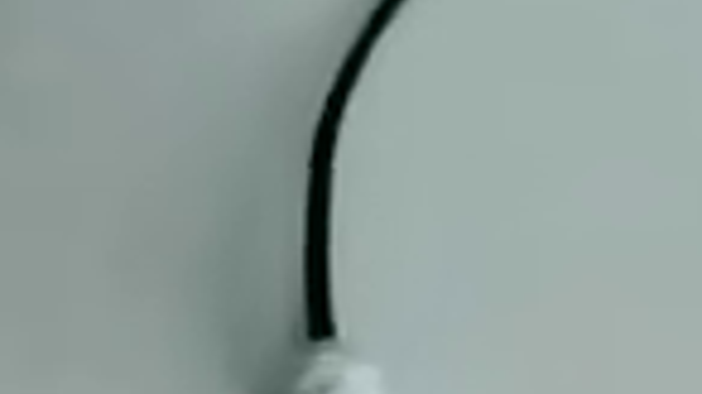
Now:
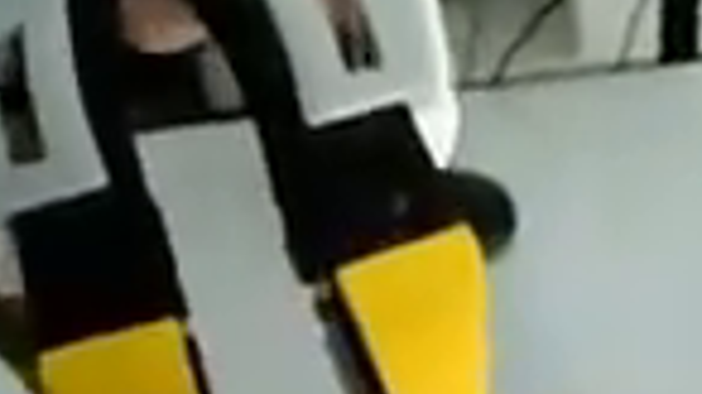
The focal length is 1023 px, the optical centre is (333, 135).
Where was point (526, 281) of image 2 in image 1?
out of view
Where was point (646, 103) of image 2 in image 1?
out of view
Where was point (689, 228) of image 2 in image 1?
out of view
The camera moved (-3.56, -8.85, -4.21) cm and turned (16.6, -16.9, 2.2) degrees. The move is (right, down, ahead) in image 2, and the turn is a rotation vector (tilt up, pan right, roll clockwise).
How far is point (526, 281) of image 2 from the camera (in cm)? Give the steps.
Same point in image 1: out of view, so can't triangulate
Depth ~ 47.0 cm
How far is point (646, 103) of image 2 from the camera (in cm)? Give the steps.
Same point in image 1: out of view, so can't triangulate
Depth ~ 60.5 cm
